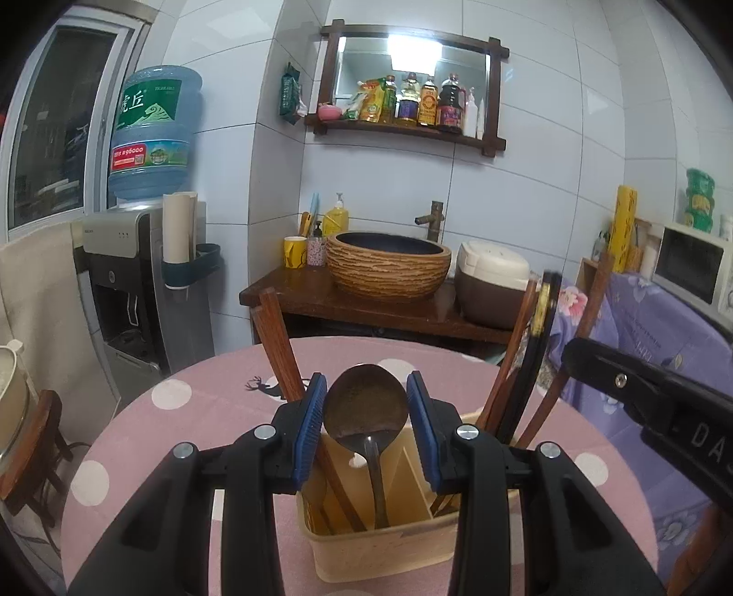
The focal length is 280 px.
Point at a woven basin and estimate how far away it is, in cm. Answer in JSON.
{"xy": [388, 271], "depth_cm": 70.0}
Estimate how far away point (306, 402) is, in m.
0.097
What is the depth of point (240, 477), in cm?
5.7
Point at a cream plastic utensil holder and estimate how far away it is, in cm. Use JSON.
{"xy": [380, 548], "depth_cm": 11.2}
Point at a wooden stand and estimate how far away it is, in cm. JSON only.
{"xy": [366, 312], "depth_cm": 70.9}
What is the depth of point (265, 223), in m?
0.834
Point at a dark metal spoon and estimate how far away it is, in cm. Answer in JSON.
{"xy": [365, 407], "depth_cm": 11.7}
